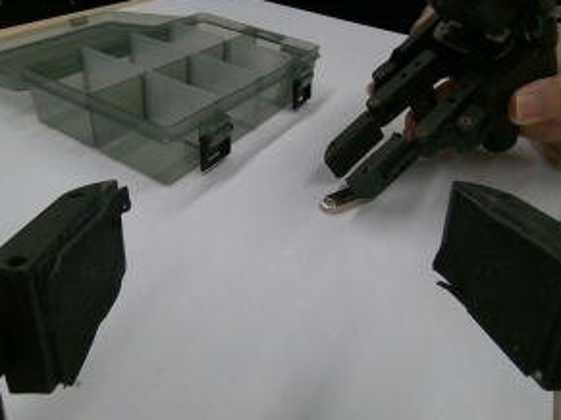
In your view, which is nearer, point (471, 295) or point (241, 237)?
point (471, 295)

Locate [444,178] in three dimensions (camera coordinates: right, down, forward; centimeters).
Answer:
(11.5, -2.2, 30.1)

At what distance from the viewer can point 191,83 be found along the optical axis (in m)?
0.324

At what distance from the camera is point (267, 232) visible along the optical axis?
0.764 feet

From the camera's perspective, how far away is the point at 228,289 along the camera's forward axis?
197mm

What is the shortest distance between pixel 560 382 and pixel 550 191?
0.269 metres

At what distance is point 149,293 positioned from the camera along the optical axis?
0.190 m

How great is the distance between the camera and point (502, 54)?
8.82 inches

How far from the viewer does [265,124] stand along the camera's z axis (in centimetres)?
32.9

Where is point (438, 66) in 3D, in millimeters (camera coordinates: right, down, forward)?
(96, -87, 258)

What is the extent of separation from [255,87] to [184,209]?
0.106m

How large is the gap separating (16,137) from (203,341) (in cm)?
20.5

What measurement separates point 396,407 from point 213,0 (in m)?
0.609

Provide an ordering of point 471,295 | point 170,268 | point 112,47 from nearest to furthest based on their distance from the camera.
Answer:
point 471,295 → point 170,268 → point 112,47

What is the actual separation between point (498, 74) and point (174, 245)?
192 millimetres

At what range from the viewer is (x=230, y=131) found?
0.879 feet

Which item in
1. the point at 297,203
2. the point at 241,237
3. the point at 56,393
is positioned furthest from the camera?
the point at 297,203

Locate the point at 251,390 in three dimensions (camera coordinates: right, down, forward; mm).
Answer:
(-11, 70, 162)

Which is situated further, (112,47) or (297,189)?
(112,47)

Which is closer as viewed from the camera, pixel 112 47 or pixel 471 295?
pixel 471 295

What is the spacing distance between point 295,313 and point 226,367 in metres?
0.042

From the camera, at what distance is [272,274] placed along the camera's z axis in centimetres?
20.9

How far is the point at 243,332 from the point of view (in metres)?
0.181
